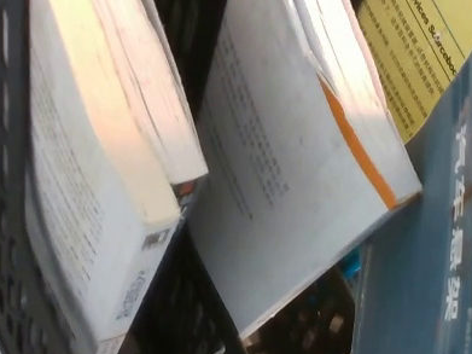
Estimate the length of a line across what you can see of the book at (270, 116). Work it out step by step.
Real size ≈ 12.8 cm
Opposite edges: (227, 1), (327, 268)
Size in pixels = √((327 − 227)² + (268 − 1)²) = 285 px
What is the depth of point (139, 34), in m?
0.254
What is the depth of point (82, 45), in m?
0.243
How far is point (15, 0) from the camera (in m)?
0.267
